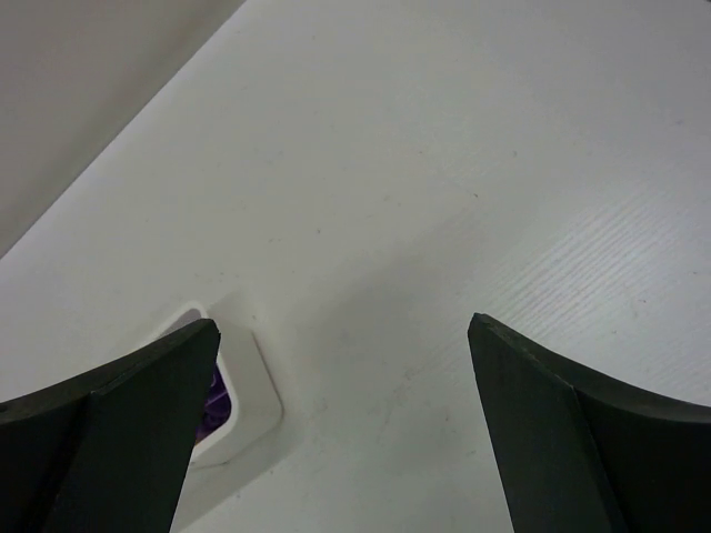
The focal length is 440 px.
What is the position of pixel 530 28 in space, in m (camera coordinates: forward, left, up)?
(0.316, -0.126, 0.176)

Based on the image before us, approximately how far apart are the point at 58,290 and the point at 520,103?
1.699 ft

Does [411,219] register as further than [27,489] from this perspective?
Yes

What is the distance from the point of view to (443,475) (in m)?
0.253

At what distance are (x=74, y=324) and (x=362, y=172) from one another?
35.6 cm

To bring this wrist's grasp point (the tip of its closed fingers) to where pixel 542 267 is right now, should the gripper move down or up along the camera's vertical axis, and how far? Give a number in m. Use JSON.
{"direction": "up", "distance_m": 0.021}

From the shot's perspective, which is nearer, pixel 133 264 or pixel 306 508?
pixel 306 508

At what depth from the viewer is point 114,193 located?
1.660 ft

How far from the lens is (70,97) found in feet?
1.695

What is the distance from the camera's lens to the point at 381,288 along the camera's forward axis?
309mm

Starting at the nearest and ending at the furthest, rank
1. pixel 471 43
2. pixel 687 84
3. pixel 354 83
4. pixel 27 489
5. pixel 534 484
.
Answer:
pixel 27 489, pixel 534 484, pixel 687 84, pixel 471 43, pixel 354 83

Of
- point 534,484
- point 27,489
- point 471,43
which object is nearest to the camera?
point 27,489

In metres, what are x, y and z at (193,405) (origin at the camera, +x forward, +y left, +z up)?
(0.128, 0.048, -0.040)

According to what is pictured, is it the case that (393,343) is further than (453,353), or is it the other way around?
(393,343)

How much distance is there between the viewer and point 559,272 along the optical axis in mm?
258

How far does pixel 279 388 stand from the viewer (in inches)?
12.71

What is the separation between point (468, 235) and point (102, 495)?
9.82 inches

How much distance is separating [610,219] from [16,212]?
0.694 metres

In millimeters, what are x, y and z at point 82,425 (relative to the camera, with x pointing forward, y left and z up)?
(78, 49, -28)

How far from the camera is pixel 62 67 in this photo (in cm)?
49.0

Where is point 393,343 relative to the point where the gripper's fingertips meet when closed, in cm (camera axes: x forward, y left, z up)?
(14.3, -2.9, -3.0)

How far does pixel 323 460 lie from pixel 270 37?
0.413 meters

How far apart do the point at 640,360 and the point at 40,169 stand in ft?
2.219

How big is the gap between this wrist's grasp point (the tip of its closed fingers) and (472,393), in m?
0.143

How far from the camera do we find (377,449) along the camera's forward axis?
0.906 feet

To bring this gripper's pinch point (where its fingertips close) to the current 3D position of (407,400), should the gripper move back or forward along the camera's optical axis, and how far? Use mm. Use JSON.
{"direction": "forward", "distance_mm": 128}

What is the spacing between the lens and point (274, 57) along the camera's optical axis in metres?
0.443
